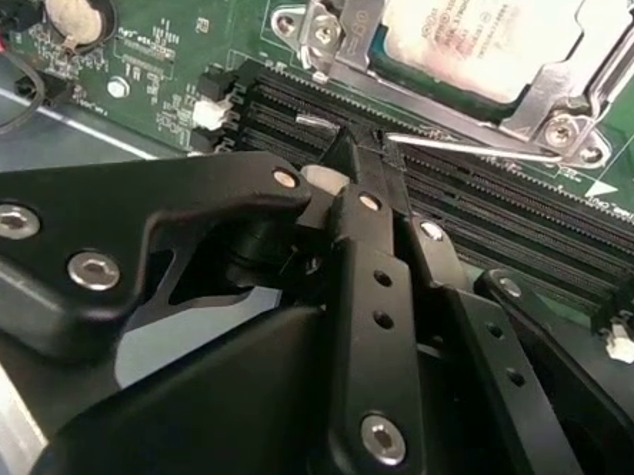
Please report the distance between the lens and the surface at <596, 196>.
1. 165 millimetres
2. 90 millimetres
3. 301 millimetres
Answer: 1
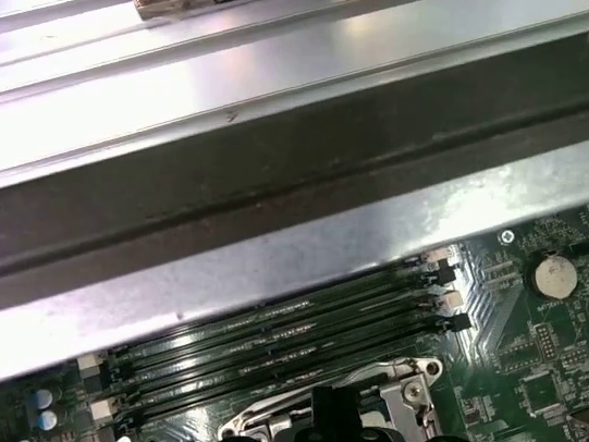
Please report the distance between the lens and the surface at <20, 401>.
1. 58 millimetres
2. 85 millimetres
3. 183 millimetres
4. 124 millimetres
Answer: 3
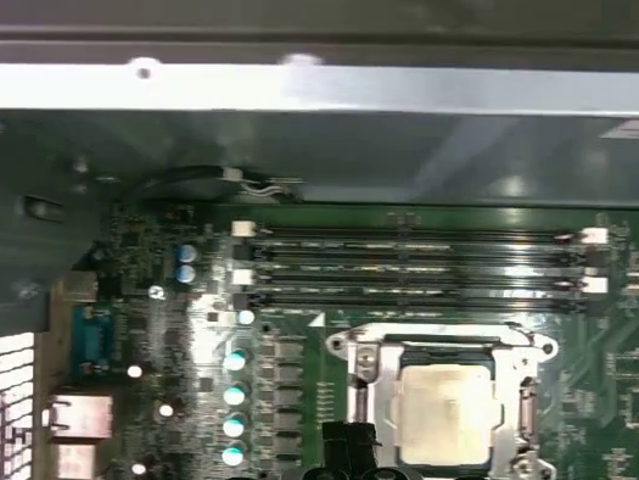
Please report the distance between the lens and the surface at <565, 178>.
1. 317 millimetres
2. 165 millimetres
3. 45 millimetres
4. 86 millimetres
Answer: 2
